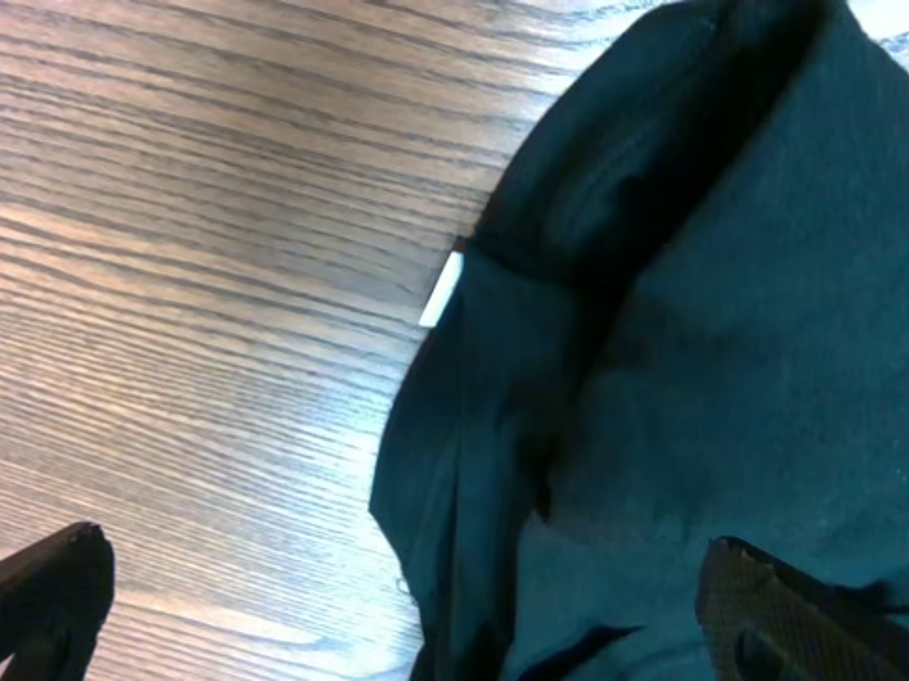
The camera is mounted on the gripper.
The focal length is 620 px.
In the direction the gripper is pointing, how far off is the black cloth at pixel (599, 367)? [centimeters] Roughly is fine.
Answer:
9 cm.
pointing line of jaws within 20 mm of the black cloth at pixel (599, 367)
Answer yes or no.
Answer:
No
